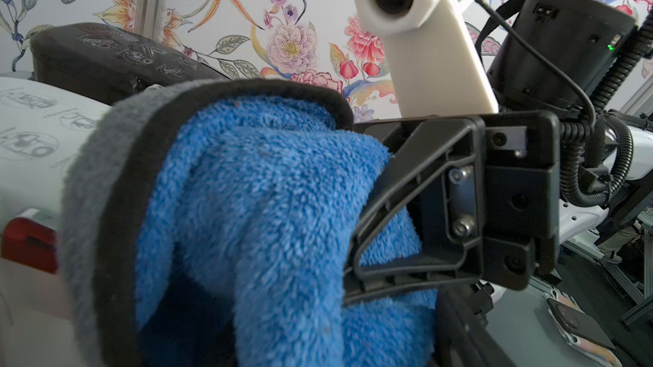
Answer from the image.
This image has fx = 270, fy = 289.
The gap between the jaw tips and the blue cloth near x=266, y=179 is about 0.057 m.
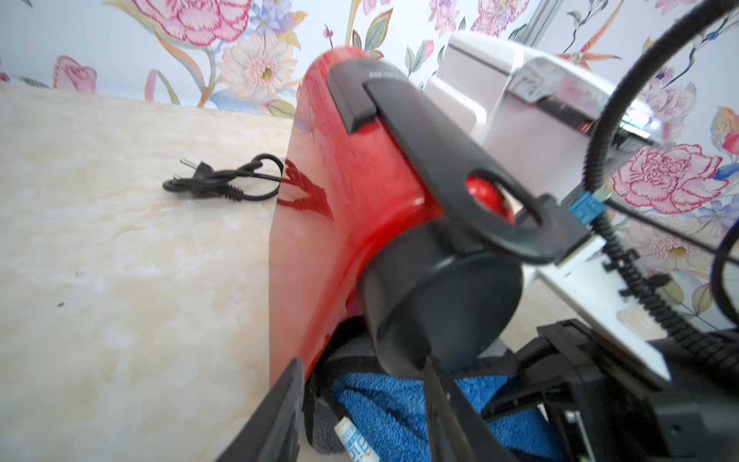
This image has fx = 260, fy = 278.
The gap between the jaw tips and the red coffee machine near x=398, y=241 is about 0.047 m.
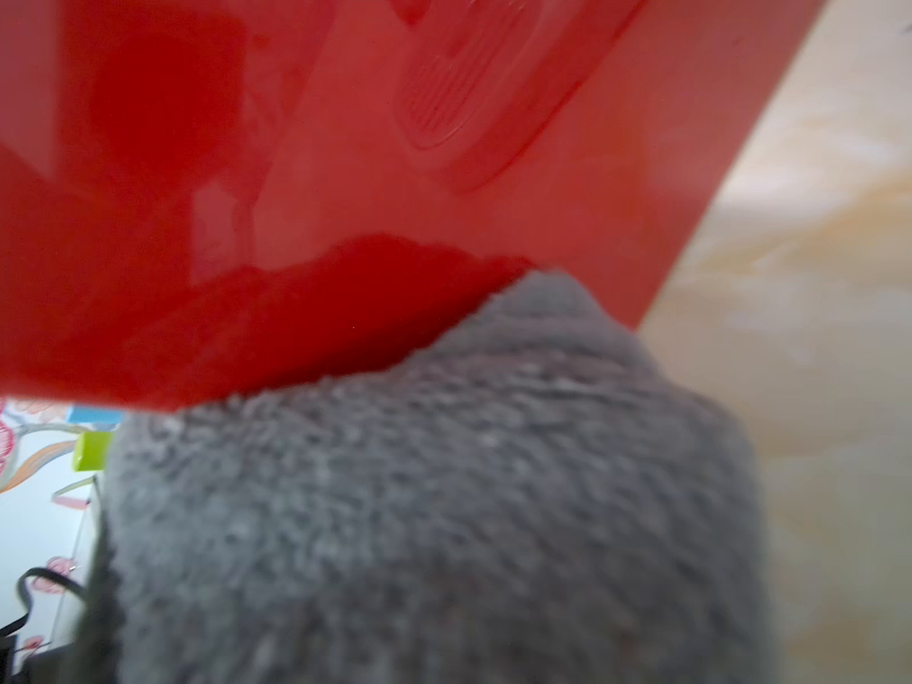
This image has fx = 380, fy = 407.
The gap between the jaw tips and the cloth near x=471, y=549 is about 0.054 m.
